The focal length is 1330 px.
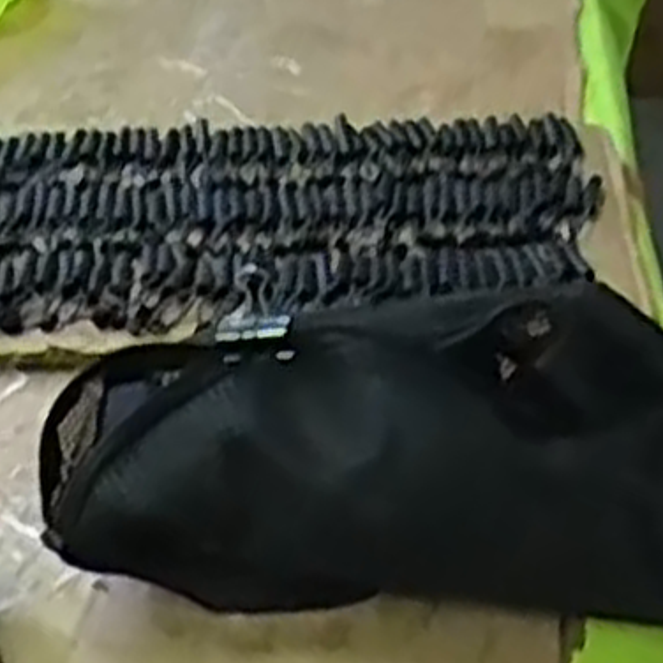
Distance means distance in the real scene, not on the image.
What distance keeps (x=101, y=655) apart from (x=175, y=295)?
0.227 meters

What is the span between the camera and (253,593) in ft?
1.578

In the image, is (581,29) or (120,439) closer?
(120,439)

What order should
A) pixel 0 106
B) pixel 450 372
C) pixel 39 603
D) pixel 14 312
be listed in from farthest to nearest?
pixel 0 106
pixel 14 312
pixel 39 603
pixel 450 372

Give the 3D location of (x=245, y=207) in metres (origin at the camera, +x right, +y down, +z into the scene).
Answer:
(-0.048, -0.070, 0.745)

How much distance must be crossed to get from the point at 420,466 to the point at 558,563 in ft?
0.197

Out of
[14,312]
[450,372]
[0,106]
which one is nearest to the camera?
[450,372]

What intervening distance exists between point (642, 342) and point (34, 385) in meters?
0.295

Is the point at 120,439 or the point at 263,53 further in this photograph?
the point at 263,53

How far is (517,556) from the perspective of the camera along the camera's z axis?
459 mm

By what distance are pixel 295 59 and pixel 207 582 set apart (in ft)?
1.902

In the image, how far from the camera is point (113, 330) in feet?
2.112

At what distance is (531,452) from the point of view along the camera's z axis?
44.7 centimetres

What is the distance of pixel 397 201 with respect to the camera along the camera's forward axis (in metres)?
0.735

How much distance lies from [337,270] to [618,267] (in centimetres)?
14.2

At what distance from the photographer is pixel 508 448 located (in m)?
0.447

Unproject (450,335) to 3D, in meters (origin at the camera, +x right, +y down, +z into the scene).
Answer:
(0.042, 0.001, 0.464)

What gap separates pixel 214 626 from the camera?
1.587ft

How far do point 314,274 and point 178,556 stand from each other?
0.237 meters

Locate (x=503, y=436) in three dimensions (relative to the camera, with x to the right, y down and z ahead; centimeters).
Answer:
(5.8, 3.5, 44.7)

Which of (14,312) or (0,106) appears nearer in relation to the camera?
(14,312)

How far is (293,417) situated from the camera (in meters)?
0.450

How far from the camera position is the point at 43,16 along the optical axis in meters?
1.075
